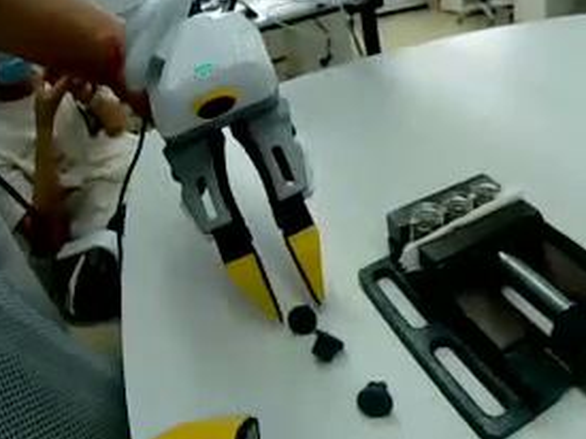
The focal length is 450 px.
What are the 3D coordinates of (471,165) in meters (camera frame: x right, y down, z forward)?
(0.164, -0.051, 0.393)

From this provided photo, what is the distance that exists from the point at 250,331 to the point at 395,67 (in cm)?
53.1

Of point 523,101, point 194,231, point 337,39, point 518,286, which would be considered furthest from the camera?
point 337,39

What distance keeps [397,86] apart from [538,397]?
50.9 centimetres

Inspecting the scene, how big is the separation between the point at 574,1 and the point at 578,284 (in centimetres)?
386.7

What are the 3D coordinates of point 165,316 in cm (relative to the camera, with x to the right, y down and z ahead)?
(-10.4, 7.3, 34.1)

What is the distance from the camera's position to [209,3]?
9.179 ft

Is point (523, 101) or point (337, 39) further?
point (337, 39)

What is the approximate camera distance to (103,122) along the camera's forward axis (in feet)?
3.479

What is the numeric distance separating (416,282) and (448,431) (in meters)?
0.095

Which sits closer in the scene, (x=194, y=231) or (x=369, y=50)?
(x=194, y=231)

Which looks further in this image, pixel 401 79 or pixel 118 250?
pixel 118 250

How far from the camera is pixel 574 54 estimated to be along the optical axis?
1.941 ft

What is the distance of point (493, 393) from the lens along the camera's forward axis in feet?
0.680

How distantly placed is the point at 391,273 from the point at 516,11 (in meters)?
3.884

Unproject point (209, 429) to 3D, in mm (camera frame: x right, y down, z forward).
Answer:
(-25, 54, 110)

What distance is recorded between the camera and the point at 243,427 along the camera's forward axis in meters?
0.113

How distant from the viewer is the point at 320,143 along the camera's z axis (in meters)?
0.506

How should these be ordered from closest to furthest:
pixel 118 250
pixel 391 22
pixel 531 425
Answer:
pixel 531 425
pixel 118 250
pixel 391 22

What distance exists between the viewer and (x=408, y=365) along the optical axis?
243 millimetres

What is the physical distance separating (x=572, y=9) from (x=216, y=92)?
389.6cm

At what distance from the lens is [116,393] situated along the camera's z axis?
0.973 ft

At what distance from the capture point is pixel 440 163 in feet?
1.343
